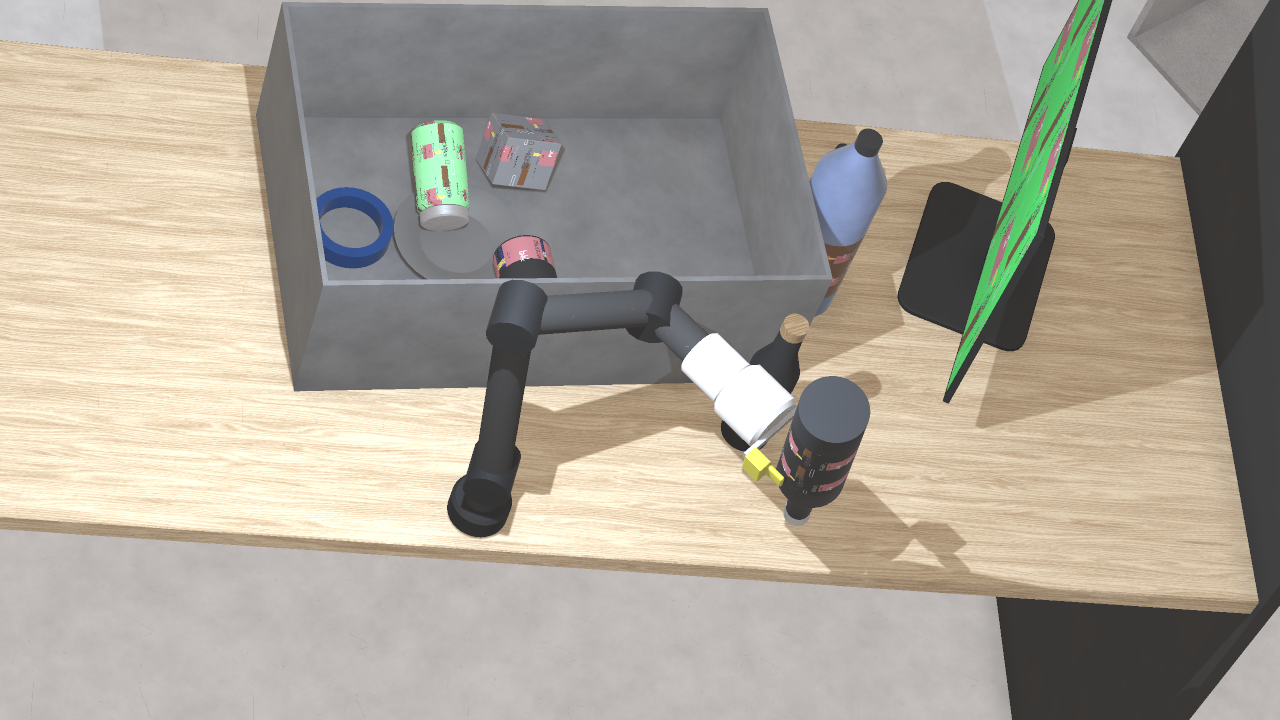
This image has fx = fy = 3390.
Input: Checking: how far is the monitor at (1004,236) from the plate at (457,244) (metres)? Digits only.
Output: 0.7
Input: From where this photo was taken, how far away is the plate at (457,244) (metres)? Digits only.
Output: 4.1
Input: How much distance separates the camera from the bottle at (821,445) (metres)? Digits only.
Output: 3.5
Input: The monitor at (1004,236) — depth (metres)? Digits only.
Output: 4.1
Input: Tell me the distance from the camera to the point at (572,562). Use metres. Digits only.
Output: 3.9
Input: From the camera's viewpoint, is the point at (13,15) closer in than the point at (474,521)? Reply YES or NO.
Output: NO.
Input: distance the point at (572,562) and the bottle at (821,445)
Use metres. Digits only.
Output: 0.5
